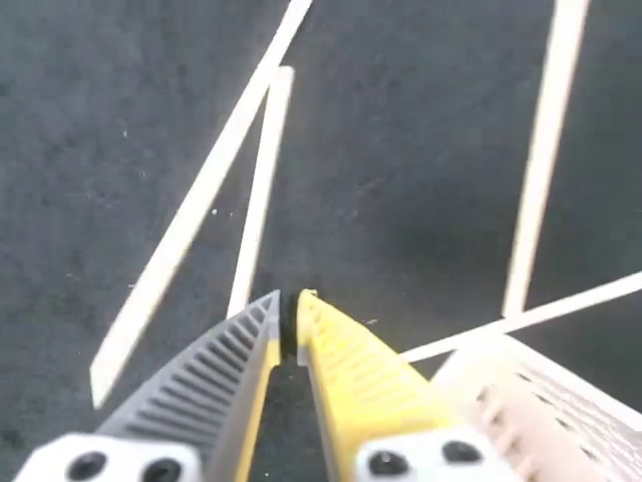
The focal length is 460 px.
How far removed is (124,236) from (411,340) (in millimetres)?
144

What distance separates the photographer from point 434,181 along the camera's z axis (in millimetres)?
195

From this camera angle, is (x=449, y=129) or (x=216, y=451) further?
(x=449, y=129)

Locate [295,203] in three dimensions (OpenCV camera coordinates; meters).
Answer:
(-0.006, -0.014, 0.197)

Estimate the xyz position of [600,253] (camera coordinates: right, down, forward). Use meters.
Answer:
(0.134, 0.009, 0.211)

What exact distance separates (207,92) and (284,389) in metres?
0.146

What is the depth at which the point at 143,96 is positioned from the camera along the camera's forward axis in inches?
7.02

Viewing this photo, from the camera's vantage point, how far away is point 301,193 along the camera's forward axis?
0.641 ft

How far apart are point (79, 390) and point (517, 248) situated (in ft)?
0.736

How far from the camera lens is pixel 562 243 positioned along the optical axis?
20.9cm

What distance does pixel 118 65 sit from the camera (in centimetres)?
17.4

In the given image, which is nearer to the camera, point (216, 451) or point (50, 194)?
point (216, 451)

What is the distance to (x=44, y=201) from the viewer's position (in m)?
0.194

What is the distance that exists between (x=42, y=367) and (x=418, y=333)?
0.612ft

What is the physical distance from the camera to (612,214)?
0.204 meters

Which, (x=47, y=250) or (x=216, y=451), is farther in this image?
(x=47, y=250)

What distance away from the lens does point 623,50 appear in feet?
0.571

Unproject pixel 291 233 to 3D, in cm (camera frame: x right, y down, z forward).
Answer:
(-0.8, -0.1, 20.3)

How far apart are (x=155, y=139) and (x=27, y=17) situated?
6.0 cm

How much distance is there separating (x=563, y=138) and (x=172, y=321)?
0.626ft

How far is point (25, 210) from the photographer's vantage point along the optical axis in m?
0.195
